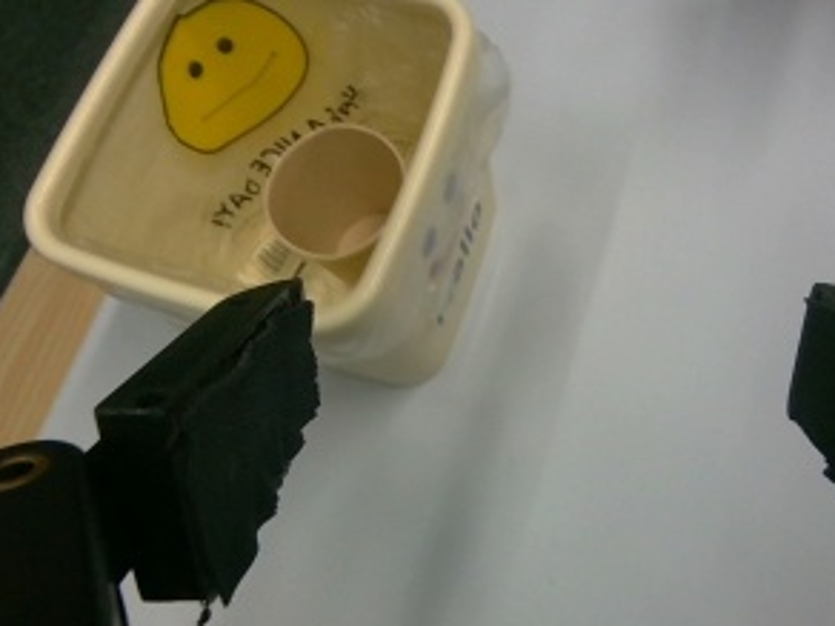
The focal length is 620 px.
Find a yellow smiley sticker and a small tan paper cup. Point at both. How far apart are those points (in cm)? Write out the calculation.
Yellow smiley sticker: pixel (233, 72), depth ≈ 32.4 cm
Small tan paper cup: pixel (333, 195), depth ≈ 35.0 cm
Gap in the image plane ≈ 7.6 cm
Depth gap = 35.0 - 32.4 = 2.6 cm
Straight-line distance = √(gap in the image plane² + depth gap²) = √(7.6² + 2.6²) = 8.0 cm
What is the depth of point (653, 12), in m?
0.422
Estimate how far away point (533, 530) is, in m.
0.326
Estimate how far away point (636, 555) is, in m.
0.315
